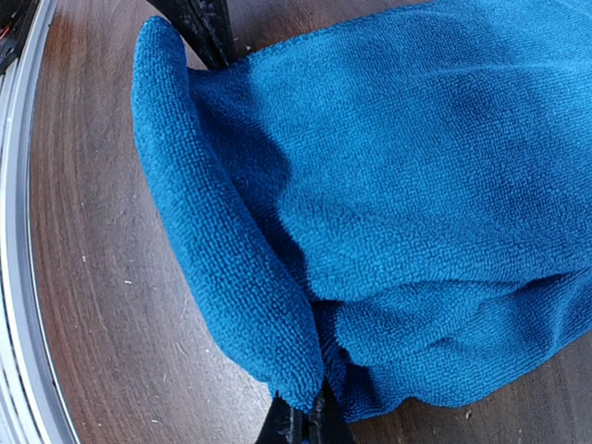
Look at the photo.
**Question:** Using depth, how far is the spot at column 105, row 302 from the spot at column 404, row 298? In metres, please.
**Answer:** Approximately 0.129 m.

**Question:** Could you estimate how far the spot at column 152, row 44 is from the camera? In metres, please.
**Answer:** The depth is 0.088 m.

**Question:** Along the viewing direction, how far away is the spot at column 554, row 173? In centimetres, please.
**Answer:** I'd say 7.5 cm.

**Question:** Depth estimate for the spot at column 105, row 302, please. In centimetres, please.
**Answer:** Approximately 12.5 cm.

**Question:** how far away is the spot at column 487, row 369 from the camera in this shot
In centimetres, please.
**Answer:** Close to 7.4 cm.

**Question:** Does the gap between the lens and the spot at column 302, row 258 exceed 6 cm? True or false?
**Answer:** True

